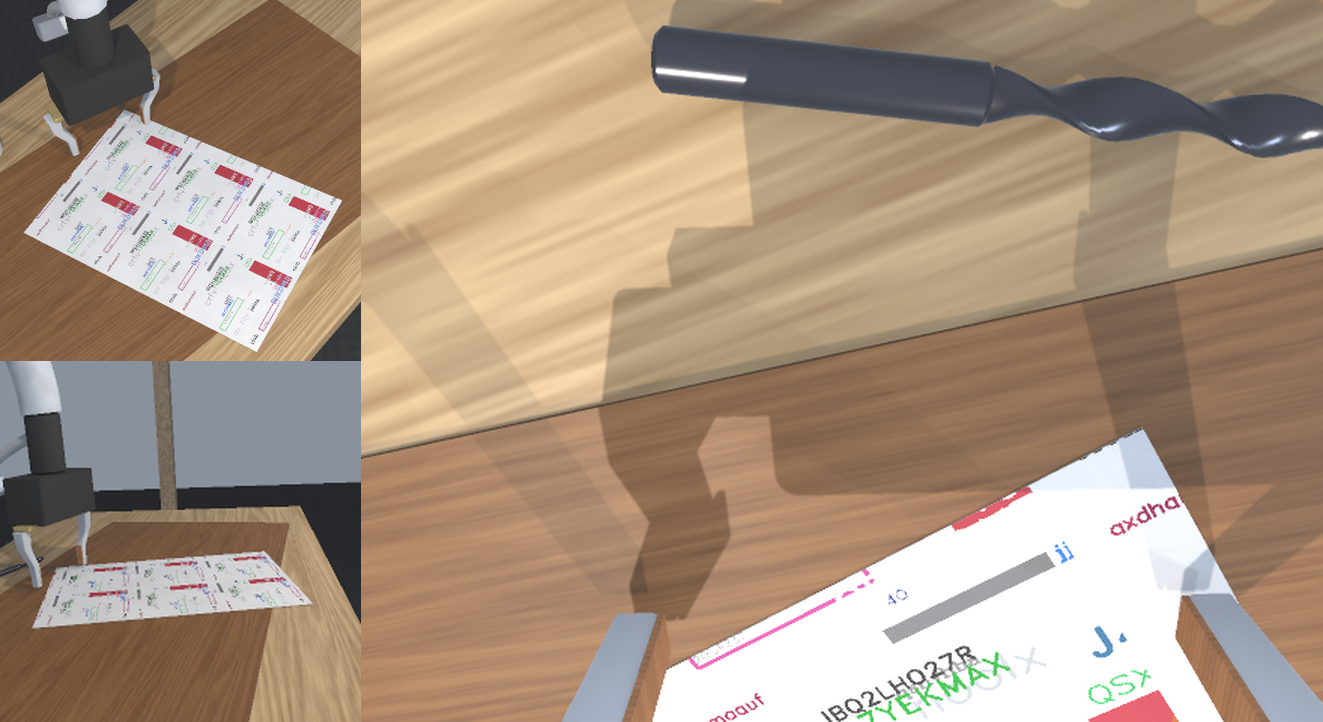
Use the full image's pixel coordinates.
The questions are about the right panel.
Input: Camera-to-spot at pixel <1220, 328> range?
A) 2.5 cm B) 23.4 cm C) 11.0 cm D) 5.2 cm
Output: C) 11.0 cm
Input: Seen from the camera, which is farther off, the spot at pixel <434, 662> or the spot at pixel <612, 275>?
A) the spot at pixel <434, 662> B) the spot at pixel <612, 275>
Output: A) the spot at pixel <434, 662>
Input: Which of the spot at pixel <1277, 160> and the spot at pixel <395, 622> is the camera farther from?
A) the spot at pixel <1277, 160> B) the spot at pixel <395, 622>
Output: B) the spot at pixel <395, 622>
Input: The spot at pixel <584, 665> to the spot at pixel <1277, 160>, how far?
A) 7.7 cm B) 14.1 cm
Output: B) 14.1 cm
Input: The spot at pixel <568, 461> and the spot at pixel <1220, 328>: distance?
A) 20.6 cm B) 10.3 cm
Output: B) 10.3 cm
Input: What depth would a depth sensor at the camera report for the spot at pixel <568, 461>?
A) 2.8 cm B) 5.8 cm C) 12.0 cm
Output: C) 12.0 cm
